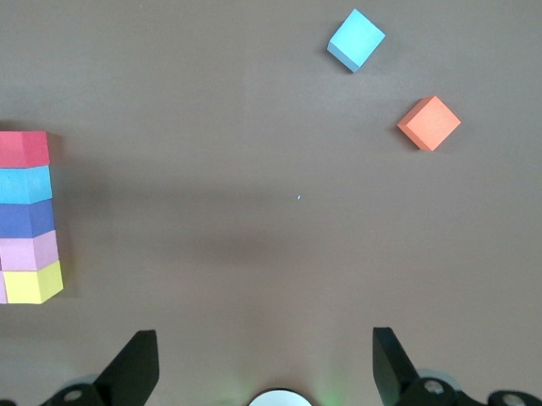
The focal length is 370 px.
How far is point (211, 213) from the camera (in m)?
0.661
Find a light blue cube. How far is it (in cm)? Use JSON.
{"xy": [357, 38], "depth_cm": 54.0}
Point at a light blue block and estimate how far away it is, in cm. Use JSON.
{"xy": [14, 186], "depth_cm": 59.9}
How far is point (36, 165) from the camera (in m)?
0.625
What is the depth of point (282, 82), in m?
0.613
